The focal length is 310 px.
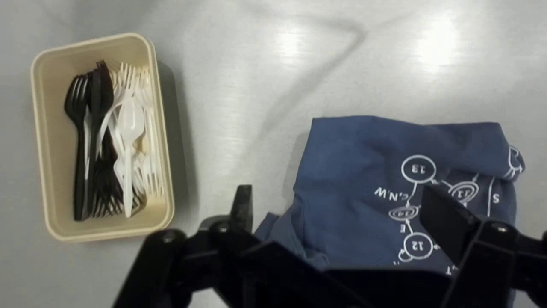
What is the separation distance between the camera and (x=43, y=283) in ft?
1.342

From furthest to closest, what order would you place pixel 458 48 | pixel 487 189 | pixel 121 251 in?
pixel 121 251
pixel 458 48
pixel 487 189

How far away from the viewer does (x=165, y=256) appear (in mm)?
99

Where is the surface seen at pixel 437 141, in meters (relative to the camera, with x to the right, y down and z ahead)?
(0.140, -0.012, 0.268)

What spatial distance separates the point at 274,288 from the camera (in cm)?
8.3

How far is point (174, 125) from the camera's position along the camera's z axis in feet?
1.285

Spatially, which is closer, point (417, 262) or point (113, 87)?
point (417, 262)

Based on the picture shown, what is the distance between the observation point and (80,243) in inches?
15.89

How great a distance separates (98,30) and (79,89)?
82mm

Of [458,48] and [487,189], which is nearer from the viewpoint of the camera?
[487,189]

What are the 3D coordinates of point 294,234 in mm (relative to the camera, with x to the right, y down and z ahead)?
(20, 80, 317)

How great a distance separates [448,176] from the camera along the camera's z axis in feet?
0.903

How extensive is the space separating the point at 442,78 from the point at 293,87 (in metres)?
0.163

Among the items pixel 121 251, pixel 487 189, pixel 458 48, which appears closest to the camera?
pixel 487 189

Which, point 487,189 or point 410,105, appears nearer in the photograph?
point 487,189

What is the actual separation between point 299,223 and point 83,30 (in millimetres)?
367

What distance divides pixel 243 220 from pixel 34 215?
0.421m

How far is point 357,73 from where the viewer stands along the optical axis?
0.356 m

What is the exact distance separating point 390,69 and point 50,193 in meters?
0.412

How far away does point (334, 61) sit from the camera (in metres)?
0.360

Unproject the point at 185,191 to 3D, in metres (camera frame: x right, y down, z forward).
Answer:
(-0.109, 0.045, 0.386)

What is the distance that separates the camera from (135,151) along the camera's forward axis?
0.380 metres

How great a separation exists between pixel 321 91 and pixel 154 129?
0.668ft
